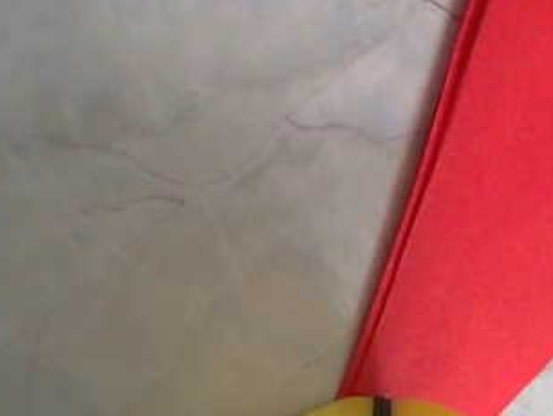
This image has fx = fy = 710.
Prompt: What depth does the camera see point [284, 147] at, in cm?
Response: 7.4

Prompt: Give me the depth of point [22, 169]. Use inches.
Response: 2.4

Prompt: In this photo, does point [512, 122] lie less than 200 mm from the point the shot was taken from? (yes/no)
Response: yes

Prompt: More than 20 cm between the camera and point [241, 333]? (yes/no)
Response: no

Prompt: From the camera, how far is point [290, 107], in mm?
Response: 73

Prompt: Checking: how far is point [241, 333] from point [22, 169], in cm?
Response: 3.0

